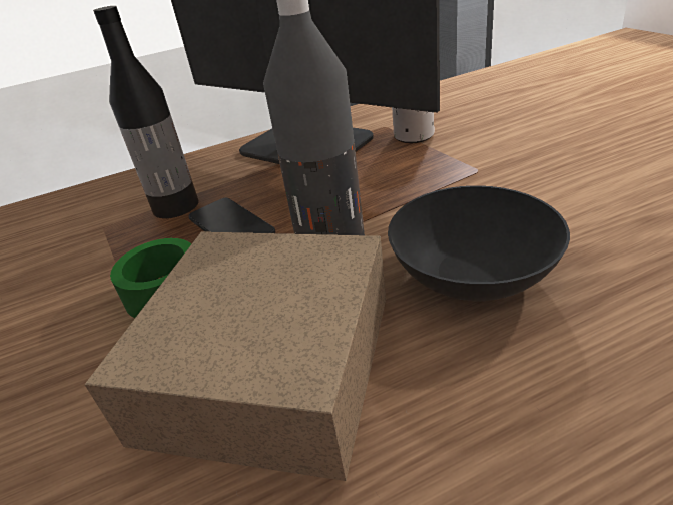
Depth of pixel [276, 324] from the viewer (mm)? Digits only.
439

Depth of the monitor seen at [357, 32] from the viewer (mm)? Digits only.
764

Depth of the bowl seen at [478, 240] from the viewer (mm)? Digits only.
636

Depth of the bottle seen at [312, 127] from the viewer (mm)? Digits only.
516

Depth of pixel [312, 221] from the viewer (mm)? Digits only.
584

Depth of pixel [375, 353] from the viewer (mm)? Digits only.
516

